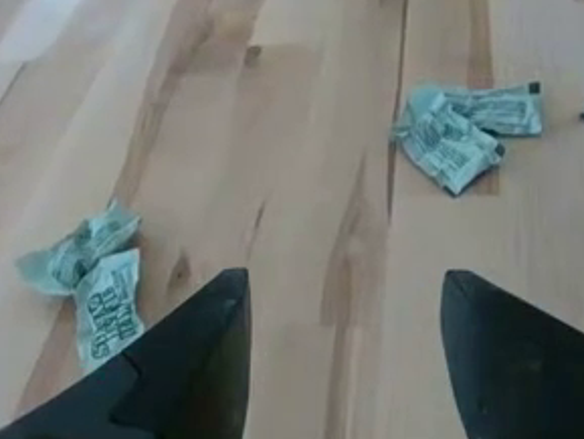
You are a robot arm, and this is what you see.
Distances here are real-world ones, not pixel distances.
Measured point to point, point (399,23) and point (475,29) are 4 centimetres apart.
Between point (287,437) and point (524,205), the distance is 13 centimetres.
Of point (524,205) and point (71,166), the one nearer the lens is point (524,205).
The photo places point (287,437) at a depth of 22 centimetres.
